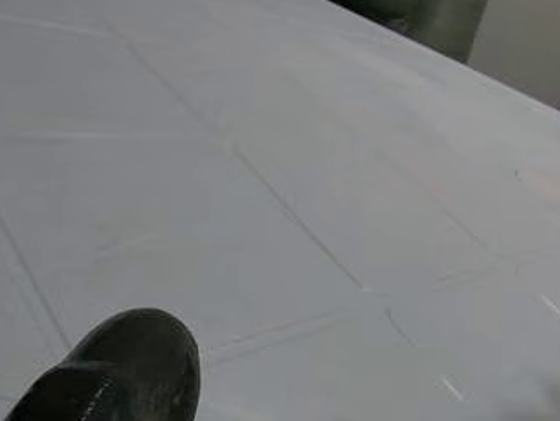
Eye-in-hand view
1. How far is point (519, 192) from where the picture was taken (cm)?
44.0cm.
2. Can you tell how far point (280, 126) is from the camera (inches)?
14.2in.
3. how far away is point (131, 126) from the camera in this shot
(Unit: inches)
11.4in.
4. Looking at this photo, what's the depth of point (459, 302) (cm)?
26.6cm.
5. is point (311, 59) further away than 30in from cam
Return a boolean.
False
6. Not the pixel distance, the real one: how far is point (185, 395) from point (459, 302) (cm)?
19.0cm.
